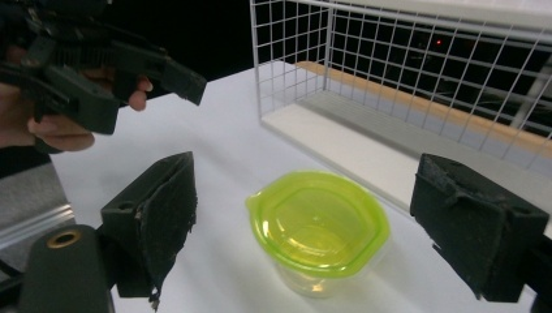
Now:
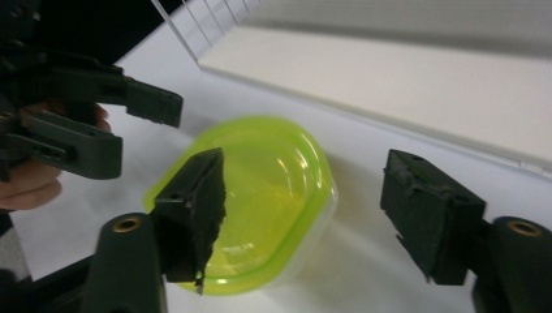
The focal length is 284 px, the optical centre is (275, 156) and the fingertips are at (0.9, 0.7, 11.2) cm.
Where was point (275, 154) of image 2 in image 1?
[341, 203]
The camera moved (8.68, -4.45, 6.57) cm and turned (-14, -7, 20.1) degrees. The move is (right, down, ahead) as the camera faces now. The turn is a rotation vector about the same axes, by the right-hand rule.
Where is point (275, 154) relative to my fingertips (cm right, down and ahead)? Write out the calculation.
In image 1: (341, 203)
Lens distortion: small
With the camera's turn undone = (341, 203) rotated by (14, 7, -20.1) degrees = (379, 102)
Shift in x = 379 - 275 = 104 px
Pixels from centre = 379 - 275 = 104 px
Depth = (focal length · move right - pixels from centre · move ahead) / shift = (284 · 8.68 - 104 · 6.57) / 104 = (2465.12 - 683.28) / 104 = 1781.84 / 104 = 17.1 cm
Right of the camera = (x - centre x) · depth / focal length = (275 - 275) · 17.1 / 284 = 0.0 cm
Down from the camera = (y - centre y) · depth / focal length = (154 - 156) · 17.1 / 284 = -0.1 cm
From the fingertips = (right, down, depth) - fingertips = (0.0, -0.1, 17.1) - (0.9, 0.7, 11.2) = (-0.9, -0.8, 5.9) cm
Between the fingers? no
